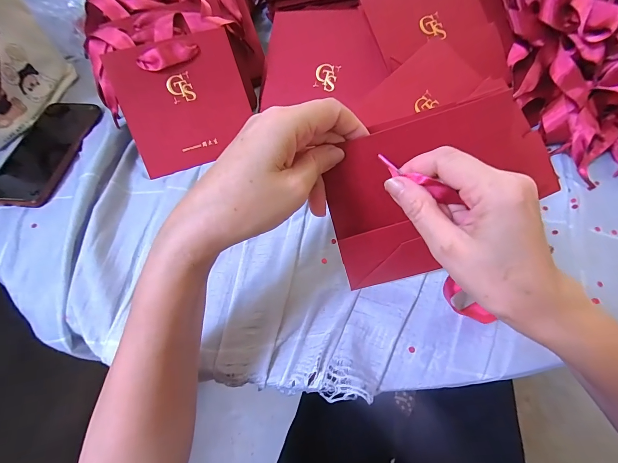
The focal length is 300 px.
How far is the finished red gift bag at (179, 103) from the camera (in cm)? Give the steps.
Edges: (125, 118), (251, 82)
Physical span ~ 15.3 cm
Apparent span = sqrt((251 - 125)**2 + (118 - 82)**2) = 131 px
Distance from the camera = focal length * physical span / apparent span = 300 * 15.3 / 131 = 35.0 cm
